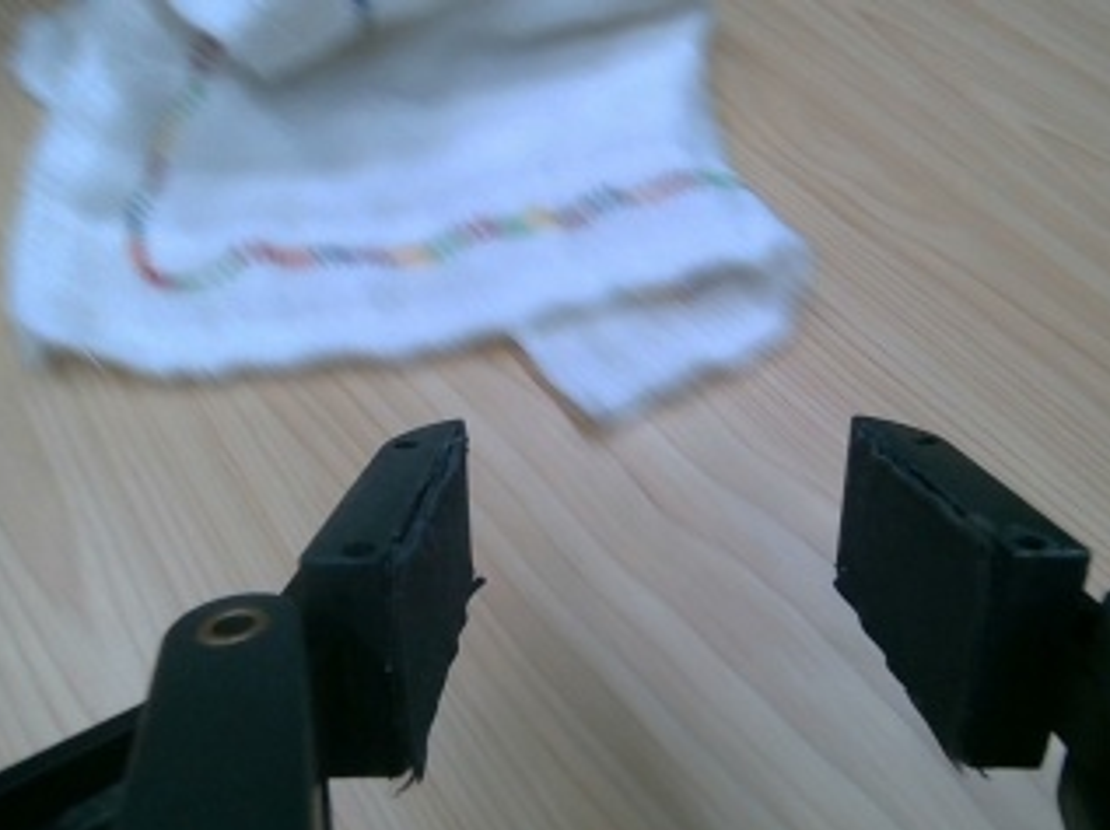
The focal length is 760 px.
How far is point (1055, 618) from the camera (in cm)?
7.0
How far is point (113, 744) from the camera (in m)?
0.063
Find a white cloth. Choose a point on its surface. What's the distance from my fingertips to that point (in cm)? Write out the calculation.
Where the fingertips would meet: at (653, 478), depth ≈ 11.2 cm
White cloth: at (390, 180), depth ≈ 21.1 cm
Forward = object depth − fingertip depth = 21.1 − 11.2 = 9.9 cm
Right of the fingertips ≈ -6.5 cm
Down from the fingertips ≈ -7.6 cm
Total distance = √(forward² + right² + down²) = √(9.9² + (-6.5)² + (-7.6)²) = 14.1 cm
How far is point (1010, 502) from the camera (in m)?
0.076
